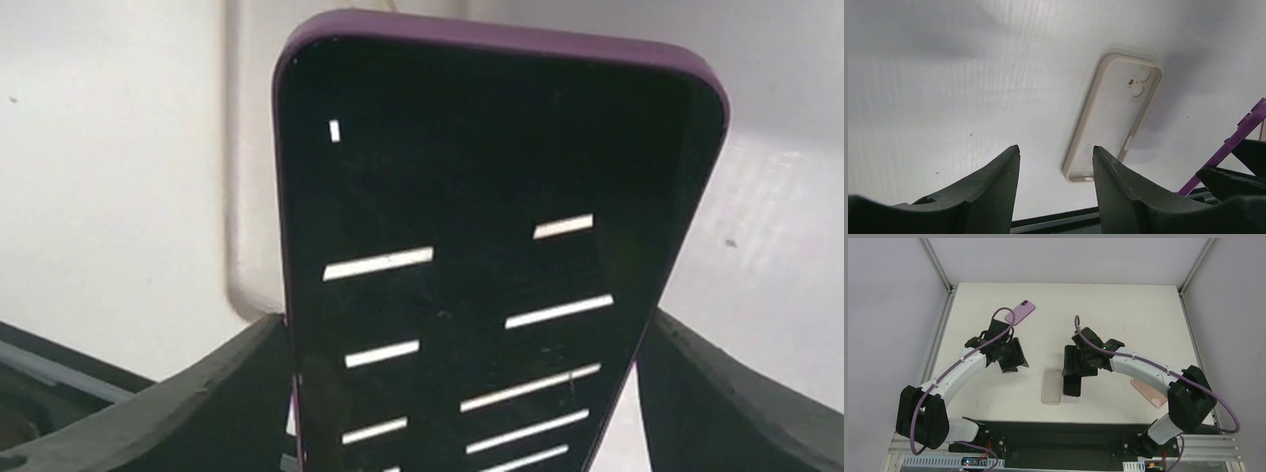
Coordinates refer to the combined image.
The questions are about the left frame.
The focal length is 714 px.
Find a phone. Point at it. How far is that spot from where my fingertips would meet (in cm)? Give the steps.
Where the fingertips would meet: at (467, 325), depth ≈ 14.9 cm
Phone: at (491, 269), depth ≈ 13.2 cm
Ahead = object depth - fingertip depth = 13.2 - 14.9 = -1.7 cm
Right of the fingertips ≈ 0.5 cm
Down from the fingertips ≈ -1.2 cm
Total distance = sqrt(ahead^2 + right^2 + down^2) = sqrt((-1.7)^2 + 0.5^2 + (-1.2)^2) = 2.1 cm
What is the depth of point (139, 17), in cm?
24.0
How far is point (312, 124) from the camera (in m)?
0.112
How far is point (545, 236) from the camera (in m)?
0.127
